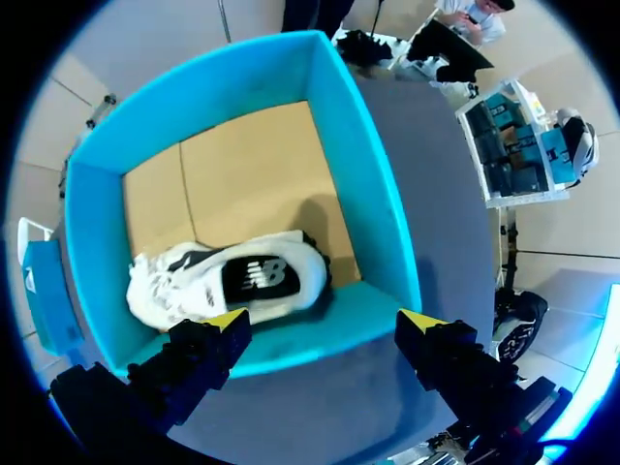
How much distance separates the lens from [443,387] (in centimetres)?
5.6

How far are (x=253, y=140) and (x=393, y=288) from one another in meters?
0.26

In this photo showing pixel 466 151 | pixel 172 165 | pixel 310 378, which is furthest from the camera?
pixel 466 151

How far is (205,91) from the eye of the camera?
0.539ft

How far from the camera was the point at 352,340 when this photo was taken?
14.6 centimetres

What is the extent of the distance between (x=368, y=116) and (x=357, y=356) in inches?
13.02

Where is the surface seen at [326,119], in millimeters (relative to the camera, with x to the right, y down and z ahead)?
(4, -142, 216)

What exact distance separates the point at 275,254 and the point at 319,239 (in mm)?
106

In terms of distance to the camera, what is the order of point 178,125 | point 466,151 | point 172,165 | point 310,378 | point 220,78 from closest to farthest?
point 220,78
point 178,125
point 172,165
point 310,378
point 466,151

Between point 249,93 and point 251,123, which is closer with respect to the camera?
point 249,93

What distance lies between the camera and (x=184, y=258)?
0.623ft

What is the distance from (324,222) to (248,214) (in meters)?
0.10

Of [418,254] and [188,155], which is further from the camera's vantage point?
[418,254]

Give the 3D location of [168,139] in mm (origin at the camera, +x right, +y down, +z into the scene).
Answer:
(-233, -148, 211)

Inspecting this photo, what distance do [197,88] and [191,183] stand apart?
0.452 feet

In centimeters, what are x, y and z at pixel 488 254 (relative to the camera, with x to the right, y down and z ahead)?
(35.7, 3.5, 33.6)

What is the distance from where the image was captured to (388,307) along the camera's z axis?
17.6cm

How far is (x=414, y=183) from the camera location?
0.986ft

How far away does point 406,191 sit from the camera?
0.979 feet

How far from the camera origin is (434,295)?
31.2 cm

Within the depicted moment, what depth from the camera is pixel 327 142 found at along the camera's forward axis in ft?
0.80

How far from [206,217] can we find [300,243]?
158mm

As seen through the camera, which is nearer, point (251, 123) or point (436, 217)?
point (251, 123)
